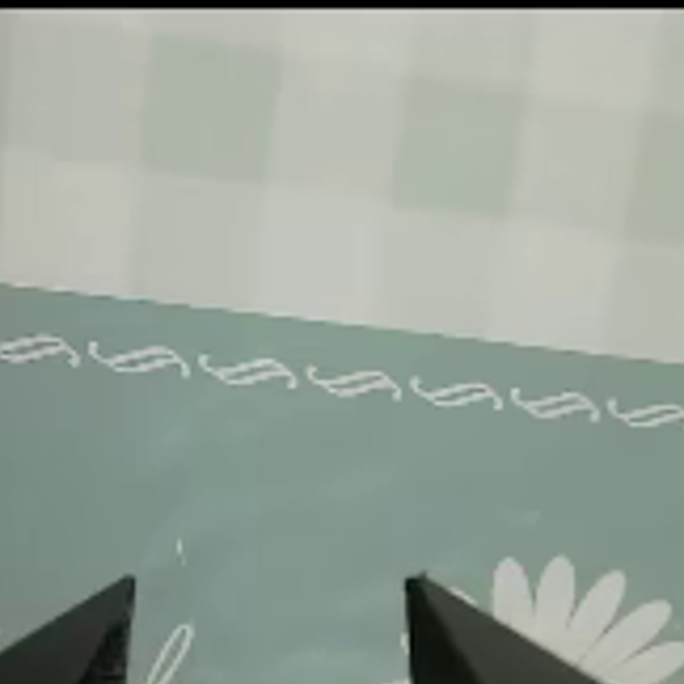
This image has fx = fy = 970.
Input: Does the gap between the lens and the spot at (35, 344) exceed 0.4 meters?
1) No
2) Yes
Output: 1) No
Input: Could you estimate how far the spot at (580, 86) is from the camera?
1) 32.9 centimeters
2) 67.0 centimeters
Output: 1) 32.9 centimeters
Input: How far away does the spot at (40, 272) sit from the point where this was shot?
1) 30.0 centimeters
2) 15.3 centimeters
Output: 1) 30.0 centimeters
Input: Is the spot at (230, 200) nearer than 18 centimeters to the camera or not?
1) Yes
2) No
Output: 2) No
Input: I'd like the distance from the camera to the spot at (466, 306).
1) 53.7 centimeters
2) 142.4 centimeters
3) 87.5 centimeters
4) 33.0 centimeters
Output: 4) 33.0 centimeters
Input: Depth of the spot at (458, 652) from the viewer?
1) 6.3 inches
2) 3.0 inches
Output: 1) 6.3 inches
